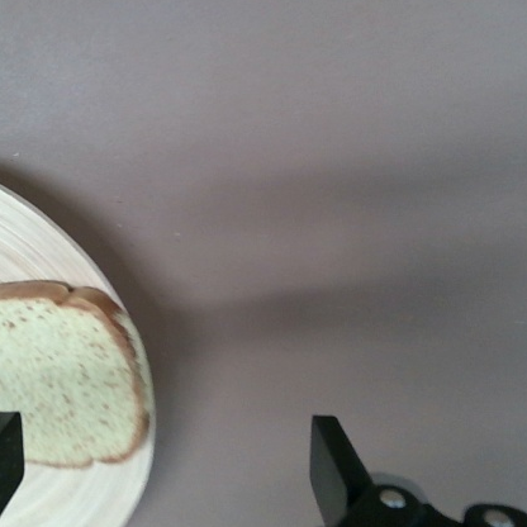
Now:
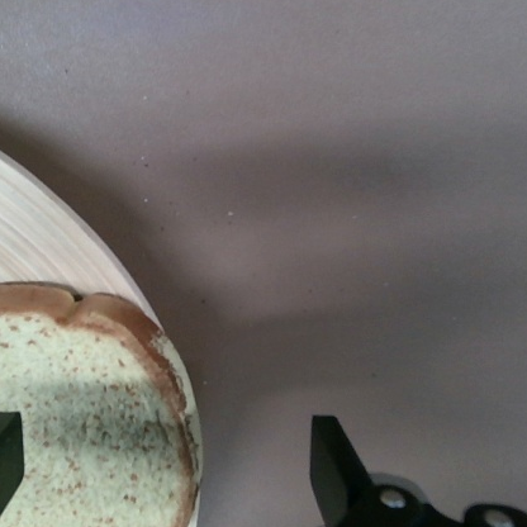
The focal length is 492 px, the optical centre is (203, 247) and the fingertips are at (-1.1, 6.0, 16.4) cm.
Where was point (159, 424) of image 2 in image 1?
[120, 369]
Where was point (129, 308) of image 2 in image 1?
[102, 295]
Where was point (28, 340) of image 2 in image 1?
[38, 315]
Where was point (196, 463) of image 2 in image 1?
[146, 396]
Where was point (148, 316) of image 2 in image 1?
[114, 300]
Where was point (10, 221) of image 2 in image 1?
[27, 240]
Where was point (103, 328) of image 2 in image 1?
[83, 307]
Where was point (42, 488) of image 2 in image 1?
[48, 417]
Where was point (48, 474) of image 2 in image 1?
[52, 407]
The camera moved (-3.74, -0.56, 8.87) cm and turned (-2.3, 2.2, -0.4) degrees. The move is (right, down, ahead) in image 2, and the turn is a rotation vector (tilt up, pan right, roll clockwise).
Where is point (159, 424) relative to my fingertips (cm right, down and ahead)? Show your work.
In image 1: (120, 369)
Lens distortion: small
Corrected for the turn = (120, 369) rotated by (2.3, -2.2, 0.4) degrees = (100, 348)
Parallax in y = 348 - 424 = -76 px
Pixels from centre = 348 - 247 = 101 px
Depth = (focal length · move down - pixels from centre · move ahead) / parallax = (492 · (-0.56) - 101 · 8.87) / (-76) = (-275.52 - 895.87) / (-76) = -1171.39 / (-76) = 15.4 cm
Right of the camera = (x - centre x) · depth / focal length = (159 - 203) · 15.4 / 492 = -1.4 cm
Down from the camera = (y - centre y) · depth / focal length = (424 - 247) · 15.4 / 492 = 5.5 cm
From the fingertips = (right, down, depth) - fingertips = (-1.4, 5.5, 15.4) - (-1.1, 6.0, 16.4) = (-0.3, -0.5, -1.0) cm
Between the fingers? yes
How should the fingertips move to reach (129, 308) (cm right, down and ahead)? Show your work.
In image 1: (102, 295)
Lens distortion: small
Corrected for the turn = (102, 295) rotated by (2.3, -2.2, 0.4) degrees = (82, 275)
Parallax in x = 82 - 129 = -47 px
Pixels from centre = 82 - 203 = -121 px
Depth = (focal length · move right - pixels from centre · move ahead) / parallax = (492 · (-3.74) - (-121) · 8.87) / (-47) = (-1840.08 - (-1073.27)) / (-47) = -766.81 / (-47) = 16.3 cm
Right of the camera = (x - centre x) · depth / focal length = (129 - 203) · 16.3 / 492 = -2.5 cm
Down from the camera = (y - centre y) · depth / focal length = (308 - 247) · 16.3 / 492 = 2.0 cm
From the fingertips = (right, down, depth) - fingertips = (-2.5, 2.0, 16.3) - (-1.1, 6.0, 16.4) = (-1.4, -4.0, -0.1) cm
Between the fingers? no
